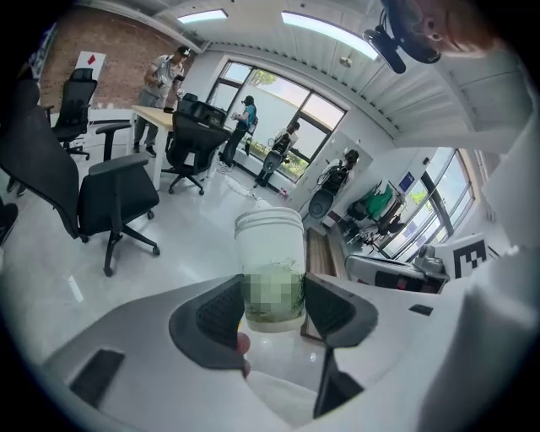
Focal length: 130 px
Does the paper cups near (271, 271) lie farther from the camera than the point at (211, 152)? No.
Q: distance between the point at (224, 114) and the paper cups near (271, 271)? Roughly 1.23m.
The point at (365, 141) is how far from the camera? 2.16m.
